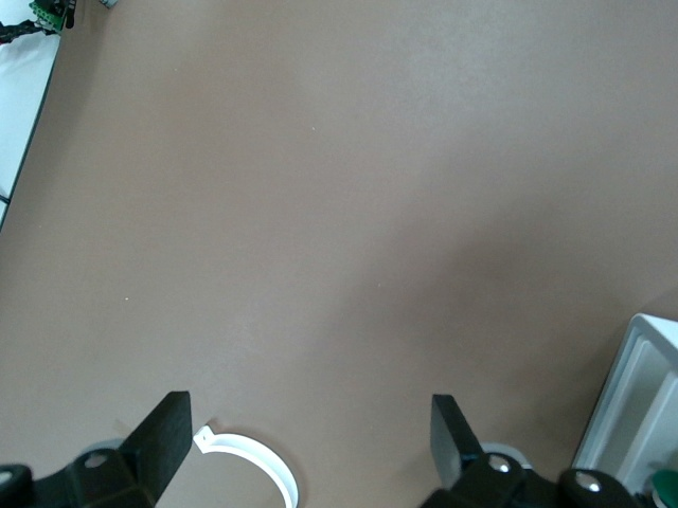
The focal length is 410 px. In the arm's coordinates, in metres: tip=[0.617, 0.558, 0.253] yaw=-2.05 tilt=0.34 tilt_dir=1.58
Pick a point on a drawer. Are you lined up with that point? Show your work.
Drawer: pixel (637, 393)
Going straight down, the gripper lands at: (406, 248)
Error right in the picture ≈ 0.198 m
Error up in the picture ≈ -0.100 m
Picture right, in the arm's axes = (cos(yaw), sin(yaw)) = (cos(-2.05), sin(-2.05)) = (-0.461, -0.887)
Picture up, in the arm's axes = (-sin(yaw), cos(yaw)) = (0.887, -0.461)
Move = error right × picture right + error up × picture up = 0.198 × (-0.461, -0.887) + (-0.100) × (0.887, -0.461) = (-0.180, -0.130) m
Target = tip + move = (0.617, 0.558) + (-0.180, -0.130) = (0.437, 0.428) m
Distance to move = √((-0.180)² + (-0.130)²) = 0.222 m
Lined up (within 0.02 m)? 0.222 ≥ 0.02, so no
